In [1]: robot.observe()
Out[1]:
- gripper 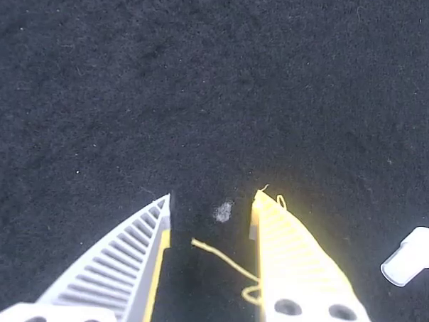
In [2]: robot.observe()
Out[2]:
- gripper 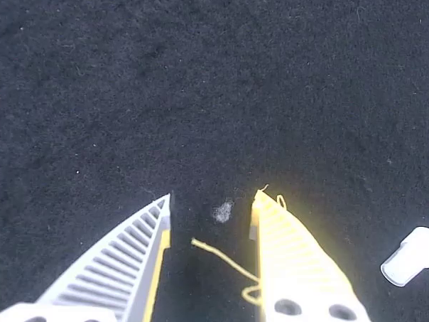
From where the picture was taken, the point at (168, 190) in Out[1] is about 16 centimetres away.
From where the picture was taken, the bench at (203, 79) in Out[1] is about 18 centimetres away.
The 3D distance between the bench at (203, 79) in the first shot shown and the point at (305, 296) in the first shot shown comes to 13 centimetres.
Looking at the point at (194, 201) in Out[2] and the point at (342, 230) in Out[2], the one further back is the point at (342, 230) in Out[2].
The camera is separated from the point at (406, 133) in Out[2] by 23 centimetres.
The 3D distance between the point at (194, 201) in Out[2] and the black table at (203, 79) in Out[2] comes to 7 centimetres.
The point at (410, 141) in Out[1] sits 23 centimetres from the camera.
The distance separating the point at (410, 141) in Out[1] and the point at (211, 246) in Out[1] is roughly 16 centimetres.
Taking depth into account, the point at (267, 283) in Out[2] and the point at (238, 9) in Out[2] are 16 centimetres apart.
